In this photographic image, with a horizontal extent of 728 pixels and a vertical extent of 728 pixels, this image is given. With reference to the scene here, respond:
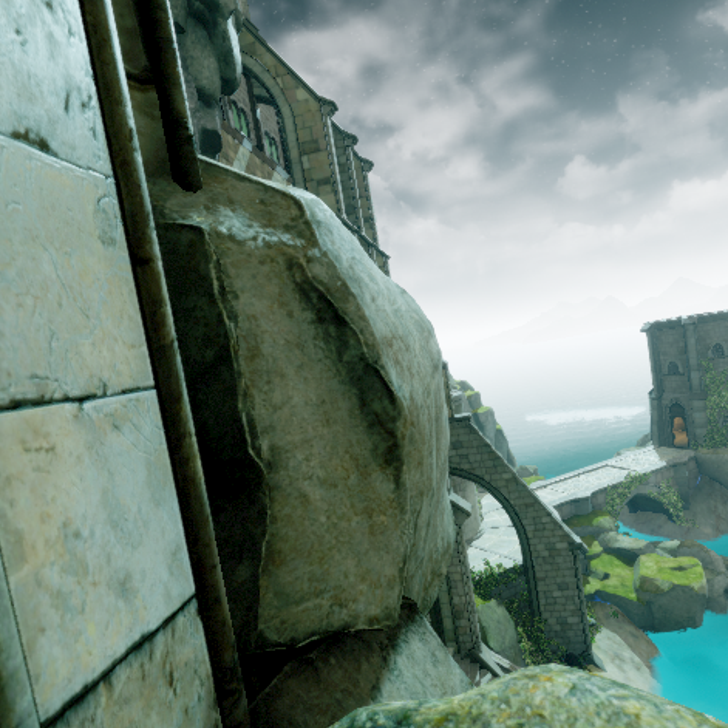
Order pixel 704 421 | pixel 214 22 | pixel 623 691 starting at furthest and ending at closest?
pixel 704 421 → pixel 214 22 → pixel 623 691

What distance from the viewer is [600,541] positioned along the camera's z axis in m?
27.5

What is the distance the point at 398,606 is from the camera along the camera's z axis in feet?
6.02

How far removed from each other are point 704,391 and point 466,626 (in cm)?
2850

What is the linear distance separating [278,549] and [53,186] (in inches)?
45.1

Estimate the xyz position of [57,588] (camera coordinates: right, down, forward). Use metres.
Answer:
(-0.50, 0.37, 0.83)

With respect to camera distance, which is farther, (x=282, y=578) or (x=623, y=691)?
(x=282, y=578)

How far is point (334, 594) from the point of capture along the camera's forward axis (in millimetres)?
1631

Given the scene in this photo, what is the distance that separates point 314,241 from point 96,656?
61.0 inches

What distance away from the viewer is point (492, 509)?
30.5m

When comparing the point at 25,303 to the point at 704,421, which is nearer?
the point at 25,303

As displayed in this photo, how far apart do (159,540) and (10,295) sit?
0.56 meters

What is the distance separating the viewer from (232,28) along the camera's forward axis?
823 inches

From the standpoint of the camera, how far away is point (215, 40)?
2018 cm

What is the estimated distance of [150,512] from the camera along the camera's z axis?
42.0 inches

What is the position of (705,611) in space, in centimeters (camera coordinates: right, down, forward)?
(1779, 1289, 2392)

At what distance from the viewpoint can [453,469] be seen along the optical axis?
20.9 m

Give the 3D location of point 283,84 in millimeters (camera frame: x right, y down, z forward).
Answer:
(-3954, -14067, 26122)

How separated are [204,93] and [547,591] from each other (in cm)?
2450

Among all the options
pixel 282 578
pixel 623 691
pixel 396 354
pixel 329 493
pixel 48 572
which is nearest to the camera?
pixel 48 572

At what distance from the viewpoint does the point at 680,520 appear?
32486 mm

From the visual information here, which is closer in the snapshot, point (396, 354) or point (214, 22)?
point (396, 354)

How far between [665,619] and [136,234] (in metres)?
29.0
